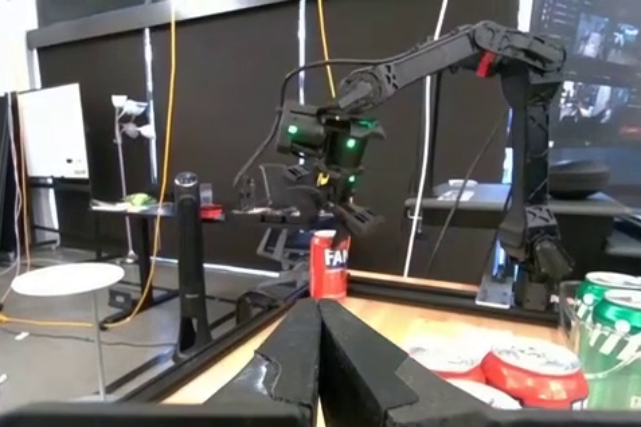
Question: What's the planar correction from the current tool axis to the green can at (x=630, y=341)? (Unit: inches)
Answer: 12.8 inches to the right; 6.5 inches down

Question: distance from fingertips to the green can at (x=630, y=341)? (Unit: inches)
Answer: 17.4 inches

